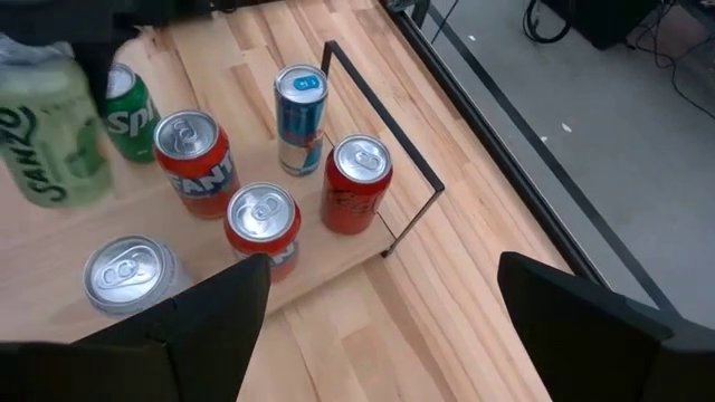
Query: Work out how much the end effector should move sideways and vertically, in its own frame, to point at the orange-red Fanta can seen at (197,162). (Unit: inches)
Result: left: 5.9 in, then down: 0.9 in
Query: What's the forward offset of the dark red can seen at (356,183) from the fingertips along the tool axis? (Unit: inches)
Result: 8.6 in
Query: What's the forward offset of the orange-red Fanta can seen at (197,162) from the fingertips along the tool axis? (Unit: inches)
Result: 8.4 in
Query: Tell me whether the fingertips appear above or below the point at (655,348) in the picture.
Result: above
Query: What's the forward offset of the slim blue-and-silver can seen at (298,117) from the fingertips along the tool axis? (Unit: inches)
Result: 10.8 in
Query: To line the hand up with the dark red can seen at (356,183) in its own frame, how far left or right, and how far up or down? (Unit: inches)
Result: left: 0.4 in, then down: 1.7 in
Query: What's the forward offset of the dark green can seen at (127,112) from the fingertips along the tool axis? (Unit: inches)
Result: 12.2 in
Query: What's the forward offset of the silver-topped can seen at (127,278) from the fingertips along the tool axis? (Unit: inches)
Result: 5.2 in
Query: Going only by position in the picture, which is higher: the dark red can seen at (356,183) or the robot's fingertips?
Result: the dark red can seen at (356,183)
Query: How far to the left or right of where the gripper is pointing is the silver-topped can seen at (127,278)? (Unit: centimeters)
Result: left: 17.7 cm
